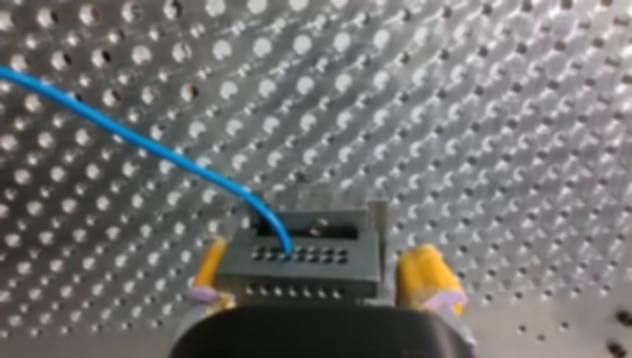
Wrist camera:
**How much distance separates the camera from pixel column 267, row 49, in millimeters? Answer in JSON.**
{"result_mm": 225}

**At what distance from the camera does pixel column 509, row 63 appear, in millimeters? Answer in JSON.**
{"result_mm": 234}

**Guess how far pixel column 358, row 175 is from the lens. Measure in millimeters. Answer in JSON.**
{"result_mm": 256}

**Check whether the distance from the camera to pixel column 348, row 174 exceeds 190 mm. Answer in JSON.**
{"result": true}

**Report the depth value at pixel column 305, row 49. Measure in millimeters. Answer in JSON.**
{"result_mm": 226}

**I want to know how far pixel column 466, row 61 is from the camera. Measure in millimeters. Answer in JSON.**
{"result_mm": 232}

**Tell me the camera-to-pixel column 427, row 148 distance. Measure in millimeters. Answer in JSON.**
{"result_mm": 251}

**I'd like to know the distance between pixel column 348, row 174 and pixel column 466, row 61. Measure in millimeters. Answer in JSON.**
{"result_mm": 86}

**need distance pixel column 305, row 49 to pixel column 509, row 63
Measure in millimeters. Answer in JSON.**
{"result_mm": 106}

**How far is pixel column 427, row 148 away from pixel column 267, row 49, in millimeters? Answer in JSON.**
{"result_mm": 102}

